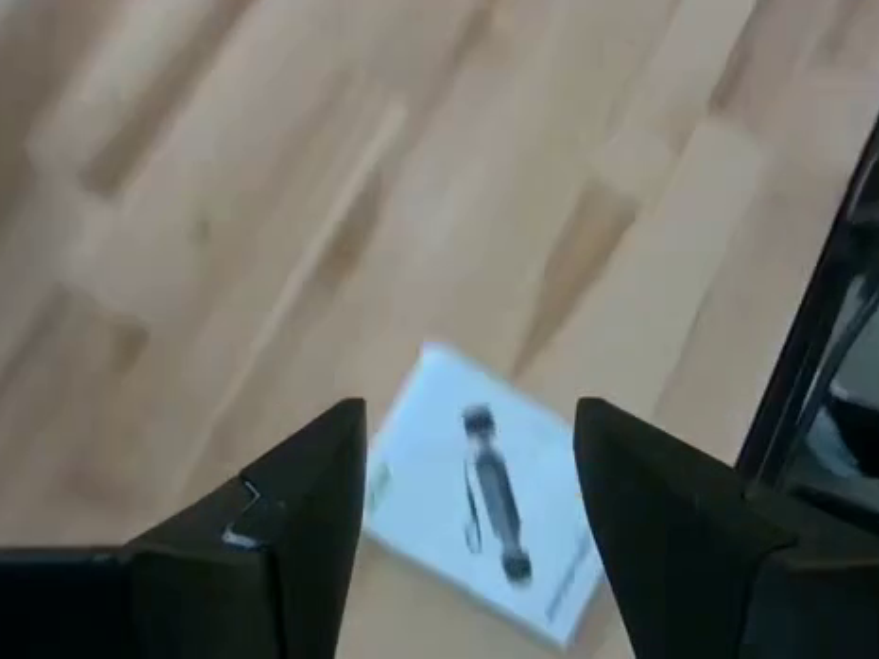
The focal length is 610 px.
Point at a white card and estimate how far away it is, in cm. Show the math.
Location: (471, 497)
Edges: (448, 578), (546, 410)
Span in the image = sqrt((546 - 448)^2 + (578 - 410)^2) = 194 px
Actual span: about 8.9 cm
Distance = focal length * actual span / span in the image = 610 * 8.9 / 194 = 28.0 cm
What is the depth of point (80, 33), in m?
0.277
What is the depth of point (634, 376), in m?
0.313
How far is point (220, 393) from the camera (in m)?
0.272
